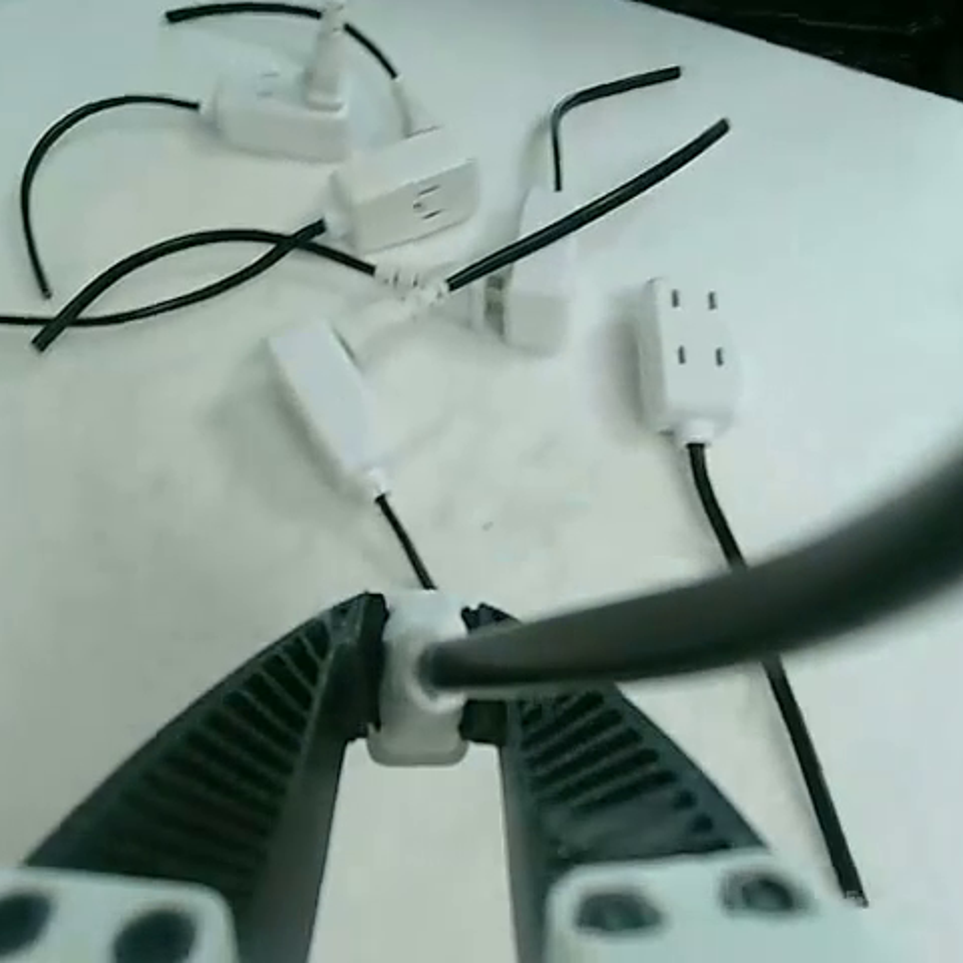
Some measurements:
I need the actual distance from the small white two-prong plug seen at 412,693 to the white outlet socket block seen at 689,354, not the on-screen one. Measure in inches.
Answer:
7
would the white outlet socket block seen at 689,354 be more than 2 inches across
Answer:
nope
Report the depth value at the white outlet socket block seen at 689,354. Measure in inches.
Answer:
11
